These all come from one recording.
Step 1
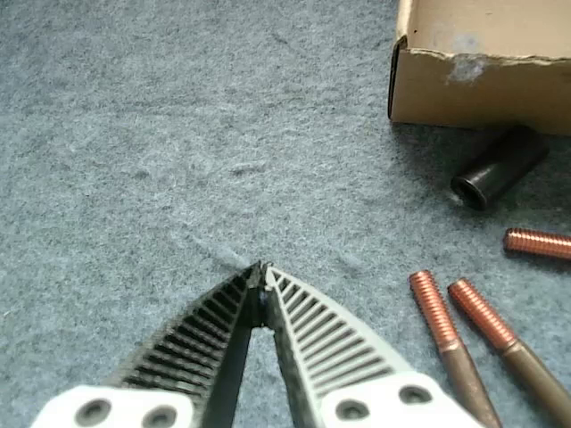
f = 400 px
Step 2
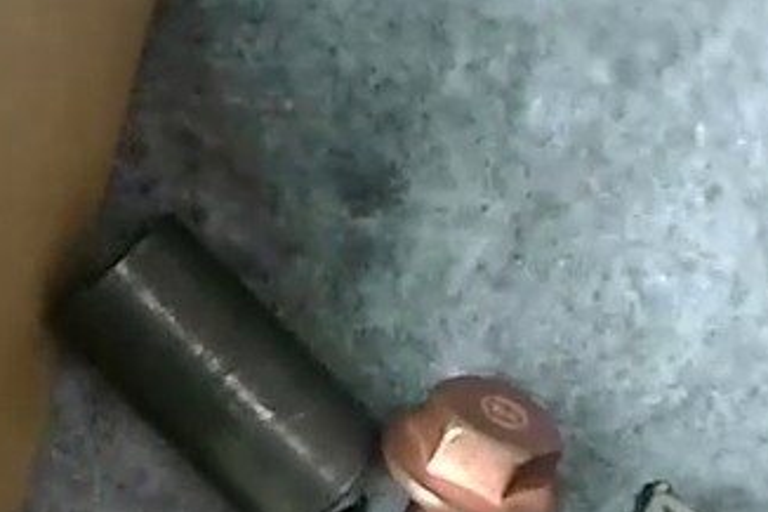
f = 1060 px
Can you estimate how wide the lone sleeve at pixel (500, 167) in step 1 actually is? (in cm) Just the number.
1.7
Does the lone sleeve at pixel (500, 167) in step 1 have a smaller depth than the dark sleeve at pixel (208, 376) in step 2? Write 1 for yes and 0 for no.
0
